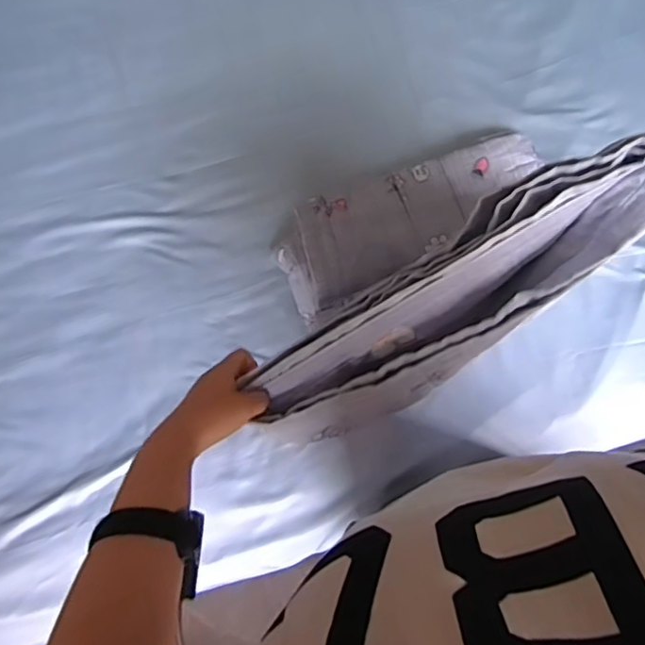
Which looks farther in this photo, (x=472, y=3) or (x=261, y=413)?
(x=472, y=3)

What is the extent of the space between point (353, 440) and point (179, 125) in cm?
69.2

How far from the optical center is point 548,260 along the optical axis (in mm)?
534

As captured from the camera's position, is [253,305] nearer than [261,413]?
No

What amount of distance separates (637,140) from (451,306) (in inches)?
8.88

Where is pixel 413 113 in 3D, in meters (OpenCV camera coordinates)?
(0.174, -0.397, 1.042)

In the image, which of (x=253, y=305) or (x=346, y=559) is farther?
(x=253, y=305)

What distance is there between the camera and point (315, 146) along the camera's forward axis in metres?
1.053

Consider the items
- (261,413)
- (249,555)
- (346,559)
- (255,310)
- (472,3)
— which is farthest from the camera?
(472,3)

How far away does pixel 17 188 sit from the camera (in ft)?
3.829

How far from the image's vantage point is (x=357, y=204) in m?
0.972

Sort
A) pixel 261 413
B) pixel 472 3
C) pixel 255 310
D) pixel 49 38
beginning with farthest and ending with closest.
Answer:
pixel 49 38
pixel 472 3
pixel 255 310
pixel 261 413

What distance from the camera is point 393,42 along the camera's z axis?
111.7 centimetres

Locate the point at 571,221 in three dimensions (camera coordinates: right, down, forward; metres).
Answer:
(0.238, -0.096, 0.514)

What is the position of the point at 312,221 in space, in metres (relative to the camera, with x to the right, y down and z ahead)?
(-0.013, -0.166, 0.932)

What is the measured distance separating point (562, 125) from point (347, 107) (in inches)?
16.21

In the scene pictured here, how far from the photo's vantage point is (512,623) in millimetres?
229

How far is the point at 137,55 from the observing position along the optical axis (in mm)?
1193

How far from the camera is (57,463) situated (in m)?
0.991

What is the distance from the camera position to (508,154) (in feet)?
3.191

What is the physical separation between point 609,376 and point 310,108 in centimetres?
72.8

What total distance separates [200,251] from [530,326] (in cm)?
59.8

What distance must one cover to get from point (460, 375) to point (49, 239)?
0.790 metres
